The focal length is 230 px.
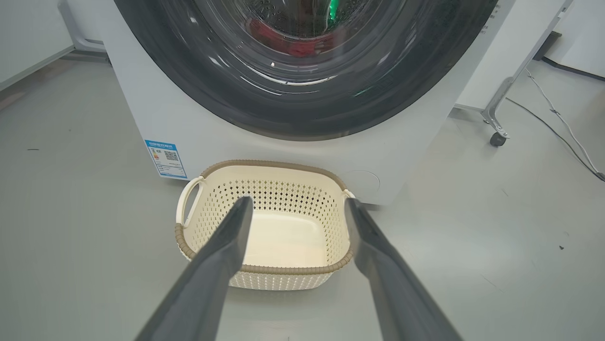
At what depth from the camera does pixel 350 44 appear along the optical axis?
346 mm

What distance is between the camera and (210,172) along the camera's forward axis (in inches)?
17.04

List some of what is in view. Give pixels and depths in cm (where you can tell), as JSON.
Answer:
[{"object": "blue label", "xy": [165, 158], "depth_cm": 50.9}, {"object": "white washing machine", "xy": [142, 119], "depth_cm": 43.9}, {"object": "red clothes", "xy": [293, 45], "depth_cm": 37.3}, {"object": "cream basket", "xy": [264, 166], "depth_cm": 47.2}, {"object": "wheeled stand leg", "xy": [496, 128], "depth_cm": 89.2}, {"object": "floor cable", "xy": [554, 130]}]

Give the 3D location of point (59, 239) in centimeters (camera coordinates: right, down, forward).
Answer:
(-47.4, 14.2, 44.2)

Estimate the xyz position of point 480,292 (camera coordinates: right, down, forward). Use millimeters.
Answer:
(379, 262, 475)

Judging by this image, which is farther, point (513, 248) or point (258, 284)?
point (513, 248)

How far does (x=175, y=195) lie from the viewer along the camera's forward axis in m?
0.547

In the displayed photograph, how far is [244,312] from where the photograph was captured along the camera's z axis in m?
0.394

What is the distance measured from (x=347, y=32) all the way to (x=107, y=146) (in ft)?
2.231

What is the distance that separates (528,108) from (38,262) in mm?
2035

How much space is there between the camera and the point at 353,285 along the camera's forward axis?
0.450m

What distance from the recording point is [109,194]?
20.78 inches

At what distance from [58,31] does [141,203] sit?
78.0cm

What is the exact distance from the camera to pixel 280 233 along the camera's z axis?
0.509 metres

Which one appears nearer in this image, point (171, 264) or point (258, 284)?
point (258, 284)

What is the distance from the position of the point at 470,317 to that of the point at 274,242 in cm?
40.8

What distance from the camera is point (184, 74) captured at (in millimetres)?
334

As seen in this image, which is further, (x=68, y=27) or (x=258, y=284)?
(x=68, y=27)
